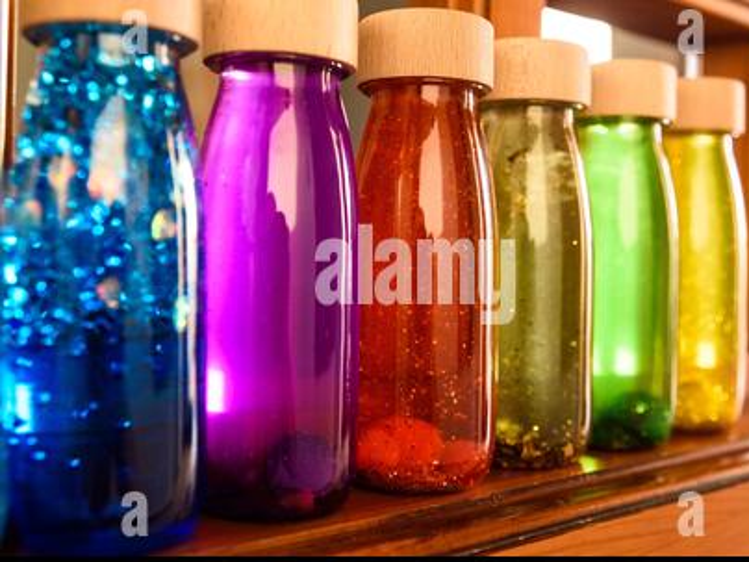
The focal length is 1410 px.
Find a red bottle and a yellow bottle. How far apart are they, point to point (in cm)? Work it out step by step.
Red bottle: pixel (425, 255), depth ~ 49.2 cm
Yellow bottle: pixel (710, 253), depth ~ 63.2 cm
Offset across the image ~ 12.9 cm
Depth offset = 63.2 - 49.2 = 14.0 cm
Straight-line distance = sqrt(offset across the image**2 + depth offset**2) = sqrt(12.9**2 + 14.0**2) = 19.0 cm
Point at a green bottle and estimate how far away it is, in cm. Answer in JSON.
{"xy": [542, 251], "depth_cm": 53.2}
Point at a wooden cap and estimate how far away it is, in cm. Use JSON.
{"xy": [427, 47], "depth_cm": 48.9}
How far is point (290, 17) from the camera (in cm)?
45.4
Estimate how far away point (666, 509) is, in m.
0.526
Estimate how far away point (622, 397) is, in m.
0.579
